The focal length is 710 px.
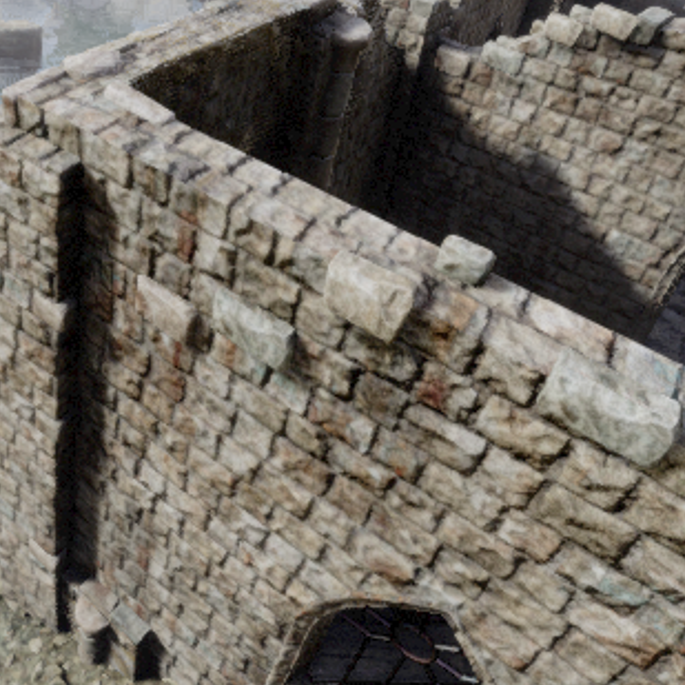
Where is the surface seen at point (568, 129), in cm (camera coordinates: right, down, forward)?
(408, -399, 1344)

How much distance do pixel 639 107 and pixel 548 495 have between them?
32.1 ft

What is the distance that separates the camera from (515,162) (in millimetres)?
14223

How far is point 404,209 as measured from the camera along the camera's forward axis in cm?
1591

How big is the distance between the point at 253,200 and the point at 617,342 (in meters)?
2.65

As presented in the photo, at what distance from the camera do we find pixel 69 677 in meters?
10.6

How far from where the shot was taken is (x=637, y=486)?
481 cm

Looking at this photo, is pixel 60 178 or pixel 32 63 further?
pixel 32 63

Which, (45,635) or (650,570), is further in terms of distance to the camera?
(45,635)

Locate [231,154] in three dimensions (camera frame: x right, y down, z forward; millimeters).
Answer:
(-924, -1578, 5683)

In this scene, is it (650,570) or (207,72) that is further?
(207,72)

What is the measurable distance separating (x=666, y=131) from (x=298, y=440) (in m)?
9.85

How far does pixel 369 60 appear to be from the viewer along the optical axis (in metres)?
11.9

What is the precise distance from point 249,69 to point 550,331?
5.23 metres

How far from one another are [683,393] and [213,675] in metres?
7.10

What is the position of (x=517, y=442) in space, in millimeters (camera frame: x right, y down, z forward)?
(1104, 606, 5073)

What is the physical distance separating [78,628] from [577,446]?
8256mm

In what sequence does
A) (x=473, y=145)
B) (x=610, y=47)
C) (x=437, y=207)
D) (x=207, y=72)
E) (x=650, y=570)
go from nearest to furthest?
1. (x=650, y=570)
2. (x=207, y=72)
3. (x=610, y=47)
4. (x=473, y=145)
5. (x=437, y=207)

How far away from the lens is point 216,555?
793 centimetres

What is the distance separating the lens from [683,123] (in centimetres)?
1257

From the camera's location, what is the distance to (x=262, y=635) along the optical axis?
827 cm

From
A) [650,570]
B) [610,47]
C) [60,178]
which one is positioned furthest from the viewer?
[610,47]

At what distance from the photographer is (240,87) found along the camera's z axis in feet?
27.1
